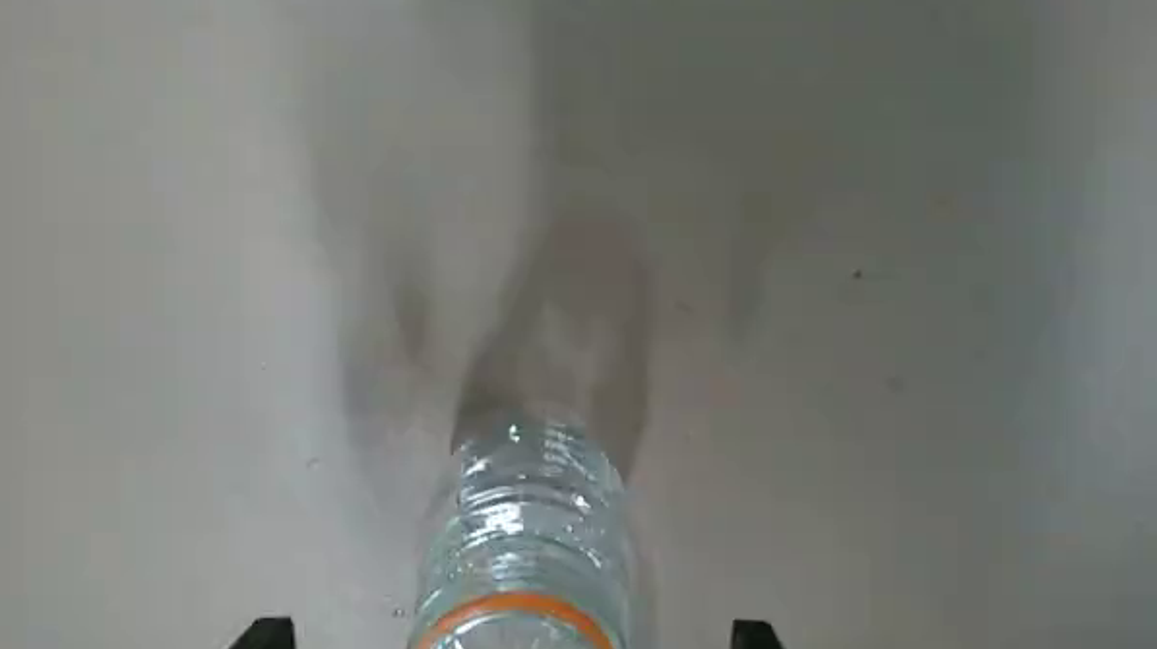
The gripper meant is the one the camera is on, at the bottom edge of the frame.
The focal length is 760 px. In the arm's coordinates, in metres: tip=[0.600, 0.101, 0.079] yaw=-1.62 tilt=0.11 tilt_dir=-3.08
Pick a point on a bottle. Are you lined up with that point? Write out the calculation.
Bottle: at (518, 648)
Going straight down, the gripper lands at: (517, 632)
Gap right in the image: about 0.001 m
Gap up in the image: about -0.002 m
Image right, in the arm's axes = (cos(yaw), sin(yaw)) = (cos(-1.62), sin(-1.62)) = (-0.049, -0.999)
Image up, in the arm's axes = (-sin(yaw), cos(yaw)) = (0.999, -0.049)
Move = gap right * image right + gap up * image up = 0.001 * (-0.049, -0.999) + (-0.002) * (0.999, -0.049) = (-0.002, -0.001) m
Target = tip + move = (0.600, 0.101) + (-0.002, -0.001) = (0.598, 0.100) m
Distance to move = sqrt((-0.002)^2 + (-0.001)^2) = 0.002 m
Lined up (within 0.02 m)? 0.002 < 0.02, so yes
